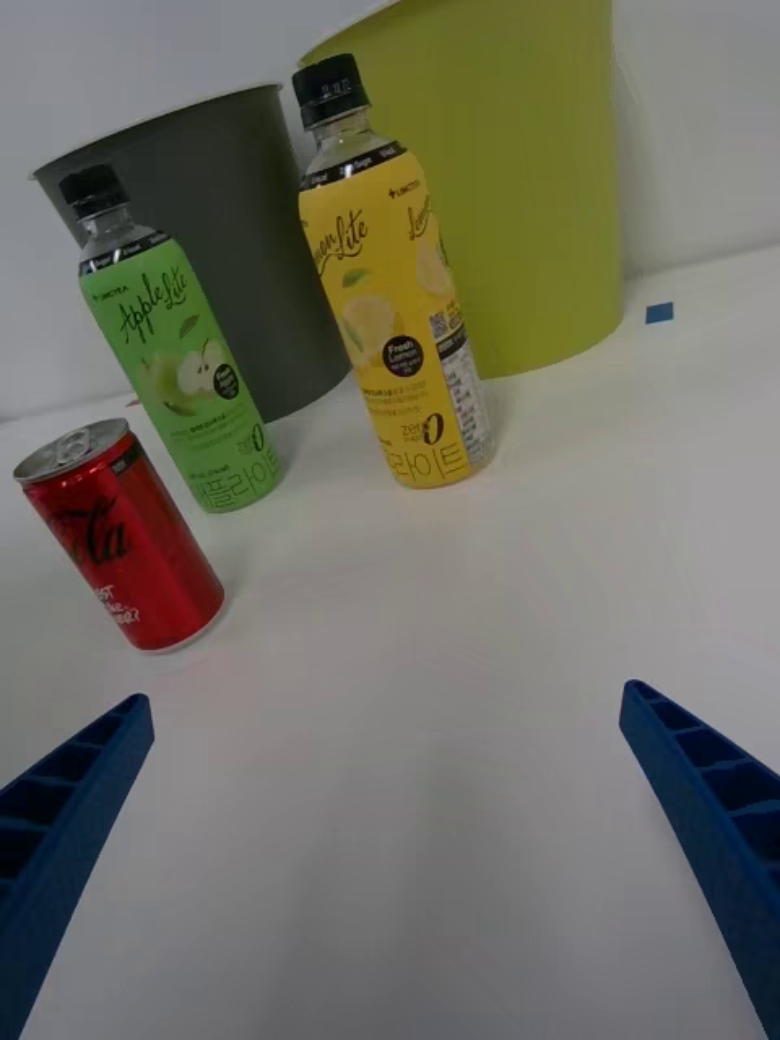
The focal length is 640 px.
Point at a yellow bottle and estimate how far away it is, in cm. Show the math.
Position in the image: (369, 221)
Edges: (322, 62), (448, 484)
Span in pixels = sqrt((448 - 322)**2 + (484 - 62)**2) = 440 px
Real span ~ 20.6 cm
Distance from the camera = focal length * real span / span in pixels = 640 * 20.6 / 440 = 30.0 cm
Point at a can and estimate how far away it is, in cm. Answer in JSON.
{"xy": [104, 499], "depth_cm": 26.9}
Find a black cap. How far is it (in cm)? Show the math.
Position in the image: (332, 88)
Edges: (299, 100), (359, 77)
Span in pixels = sqrt((359 - 299)**2 + (100 - 77)**2) = 64 px
Real span ~ 2.8 cm
Distance from the camera = focal length * real span / span in pixels = 640 * 2.8 / 64 = 28.0 cm
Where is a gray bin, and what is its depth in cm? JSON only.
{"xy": [231, 186], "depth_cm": 44.6}
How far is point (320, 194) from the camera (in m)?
0.28
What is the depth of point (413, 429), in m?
0.34
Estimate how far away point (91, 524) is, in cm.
27.1
